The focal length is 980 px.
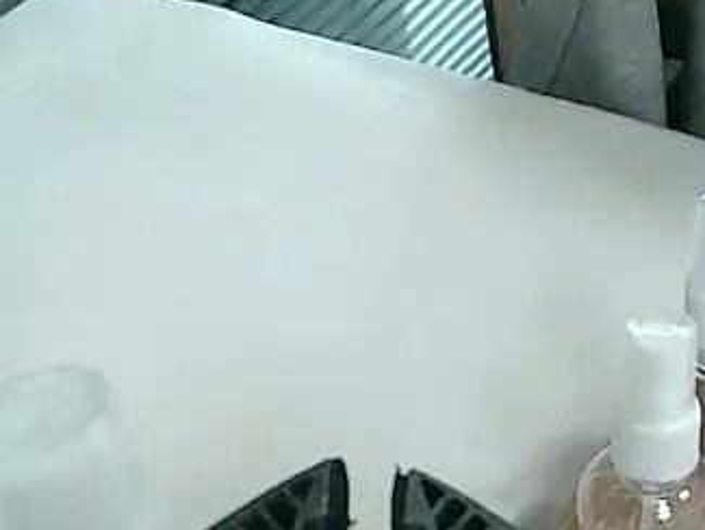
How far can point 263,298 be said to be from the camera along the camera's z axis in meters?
0.479

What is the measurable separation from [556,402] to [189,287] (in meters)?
0.192

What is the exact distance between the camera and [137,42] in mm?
665

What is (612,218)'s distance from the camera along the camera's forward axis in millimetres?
494

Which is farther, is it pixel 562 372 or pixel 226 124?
pixel 226 124

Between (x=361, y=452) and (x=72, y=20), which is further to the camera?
(x=72, y=20)

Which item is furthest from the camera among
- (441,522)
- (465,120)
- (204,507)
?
(465,120)

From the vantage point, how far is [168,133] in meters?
0.587

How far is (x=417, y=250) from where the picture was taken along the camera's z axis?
0.493m

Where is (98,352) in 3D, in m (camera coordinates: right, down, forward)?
(-0.120, 0.042, 0.468)

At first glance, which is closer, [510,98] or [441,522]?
[441,522]

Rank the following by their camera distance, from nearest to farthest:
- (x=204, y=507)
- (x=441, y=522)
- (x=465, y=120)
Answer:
(x=441, y=522) → (x=204, y=507) → (x=465, y=120)

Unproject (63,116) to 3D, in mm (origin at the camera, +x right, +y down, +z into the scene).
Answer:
(-174, -89, 614)

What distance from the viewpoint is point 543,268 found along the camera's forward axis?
1.553 feet

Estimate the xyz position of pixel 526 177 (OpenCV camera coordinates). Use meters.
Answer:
(0.093, -0.047, 0.525)

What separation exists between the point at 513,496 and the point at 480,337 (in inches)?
3.44

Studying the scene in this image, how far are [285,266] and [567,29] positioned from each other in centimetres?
20.3

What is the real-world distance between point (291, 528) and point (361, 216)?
399mm

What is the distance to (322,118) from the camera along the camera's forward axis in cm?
58.2

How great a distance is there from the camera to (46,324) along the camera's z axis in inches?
19.17

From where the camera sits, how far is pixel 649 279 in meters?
0.459

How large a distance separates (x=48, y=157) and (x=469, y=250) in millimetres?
259

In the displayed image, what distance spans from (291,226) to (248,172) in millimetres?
54
